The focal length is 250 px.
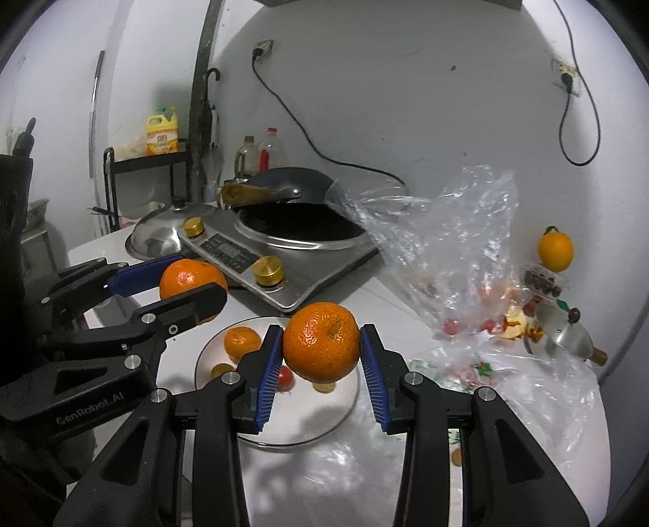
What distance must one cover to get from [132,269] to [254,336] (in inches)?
6.69

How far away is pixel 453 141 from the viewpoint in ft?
1.699

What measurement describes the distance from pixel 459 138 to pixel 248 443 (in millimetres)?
726

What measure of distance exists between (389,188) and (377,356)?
506 millimetres

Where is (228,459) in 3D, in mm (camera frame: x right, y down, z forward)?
(-22, 47, 44)

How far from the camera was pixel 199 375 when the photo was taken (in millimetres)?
222

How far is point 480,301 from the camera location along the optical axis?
0.335m

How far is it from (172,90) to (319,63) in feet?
2.374

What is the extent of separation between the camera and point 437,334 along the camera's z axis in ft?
1.190

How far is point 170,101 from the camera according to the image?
80.2 centimetres

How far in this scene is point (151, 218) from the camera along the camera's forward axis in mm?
528

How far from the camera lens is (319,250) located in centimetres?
40.4

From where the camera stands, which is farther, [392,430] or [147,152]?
[147,152]

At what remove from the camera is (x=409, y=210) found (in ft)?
1.605

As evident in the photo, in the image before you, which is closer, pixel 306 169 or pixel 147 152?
pixel 306 169

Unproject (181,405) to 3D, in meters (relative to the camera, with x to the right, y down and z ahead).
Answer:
(-0.046, 0.047, 0.064)

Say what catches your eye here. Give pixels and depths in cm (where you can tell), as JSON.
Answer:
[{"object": "white tabletop", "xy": [284, 478]}, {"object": "dark wok", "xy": [300, 221], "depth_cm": 46.1}, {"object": "crumpled clear plastic bag", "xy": [458, 251]}]

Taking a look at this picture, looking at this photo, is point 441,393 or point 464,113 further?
point 464,113
